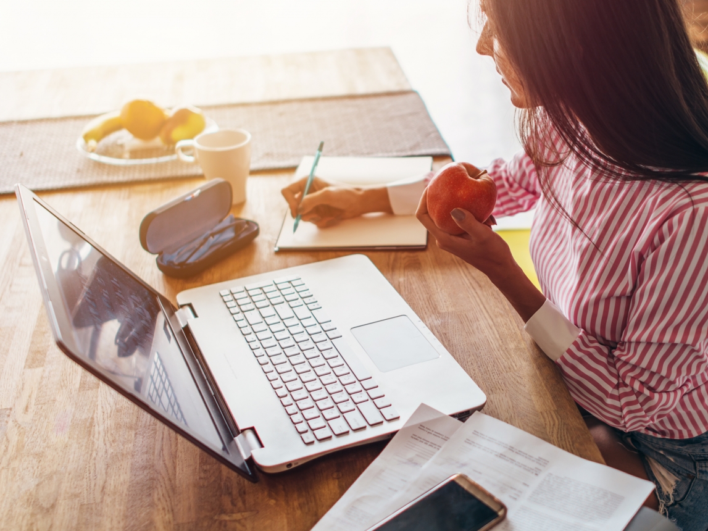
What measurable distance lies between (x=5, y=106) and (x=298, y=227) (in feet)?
3.12

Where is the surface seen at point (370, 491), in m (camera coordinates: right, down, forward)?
(0.02, 0.21, 0.63)

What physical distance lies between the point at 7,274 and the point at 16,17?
3801 mm

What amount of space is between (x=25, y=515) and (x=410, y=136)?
1.02 meters

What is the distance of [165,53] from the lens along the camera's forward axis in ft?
12.6

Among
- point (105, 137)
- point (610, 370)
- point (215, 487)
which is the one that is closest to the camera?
point (215, 487)

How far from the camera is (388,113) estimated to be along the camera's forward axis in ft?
5.00

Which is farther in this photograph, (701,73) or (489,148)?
(489,148)

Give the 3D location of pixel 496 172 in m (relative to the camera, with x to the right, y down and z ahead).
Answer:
(0.26, -0.17, 1.20)

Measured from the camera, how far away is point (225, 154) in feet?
3.83

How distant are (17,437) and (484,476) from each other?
0.50m

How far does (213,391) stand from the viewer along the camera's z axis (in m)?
0.78

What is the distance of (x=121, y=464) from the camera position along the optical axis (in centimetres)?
70

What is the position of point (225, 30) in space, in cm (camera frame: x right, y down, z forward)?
(-80, -147, 421)

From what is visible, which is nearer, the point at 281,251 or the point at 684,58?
the point at 684,58

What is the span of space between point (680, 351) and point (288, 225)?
0.64m

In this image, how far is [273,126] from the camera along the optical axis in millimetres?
1496

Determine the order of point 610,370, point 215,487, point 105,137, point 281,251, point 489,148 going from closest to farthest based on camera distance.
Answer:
point 215,487, point 610,370, point 281,251, point 105,137, point 489,148

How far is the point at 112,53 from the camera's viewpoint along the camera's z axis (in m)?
3.89

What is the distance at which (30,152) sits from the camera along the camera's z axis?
142cm

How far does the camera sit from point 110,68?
6.12 ft

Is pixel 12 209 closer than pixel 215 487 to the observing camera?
No

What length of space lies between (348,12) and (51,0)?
2030 millimetres
